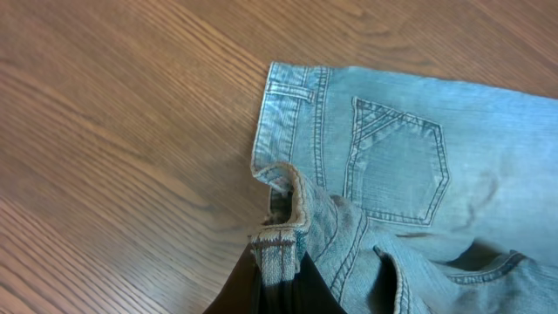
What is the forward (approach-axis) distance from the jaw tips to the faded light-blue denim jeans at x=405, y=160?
8.7 in or so.

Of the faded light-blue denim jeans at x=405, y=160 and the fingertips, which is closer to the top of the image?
The faded light-blue denim jeans at x=405, y=160 is nearer the top of the image than the fingertips.

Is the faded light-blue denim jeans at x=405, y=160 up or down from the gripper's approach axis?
It's down in the gripper's frame.

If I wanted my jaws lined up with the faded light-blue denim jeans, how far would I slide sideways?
It comes to 5.7 in right.

